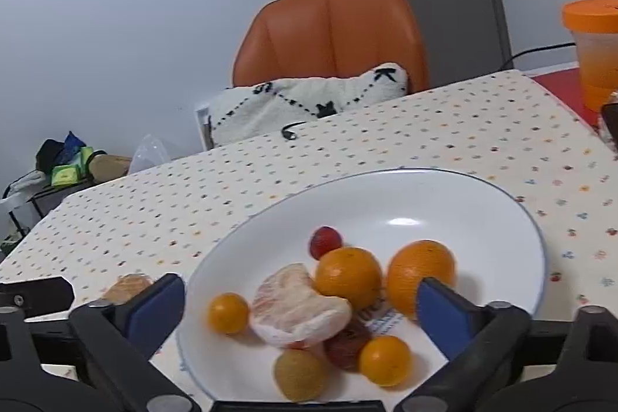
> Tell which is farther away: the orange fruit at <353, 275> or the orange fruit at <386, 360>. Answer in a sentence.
The more distant is the orange fruit at <353, 275>.
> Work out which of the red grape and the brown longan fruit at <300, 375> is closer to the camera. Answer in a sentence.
The brown longan fruit is nearer the lens.
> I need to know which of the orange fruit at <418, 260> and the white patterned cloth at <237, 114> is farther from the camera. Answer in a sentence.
The white patterned cloth is more distant.
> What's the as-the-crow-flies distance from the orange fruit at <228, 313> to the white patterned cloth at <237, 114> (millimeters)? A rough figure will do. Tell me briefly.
Roughly 745 mm in a straight line.
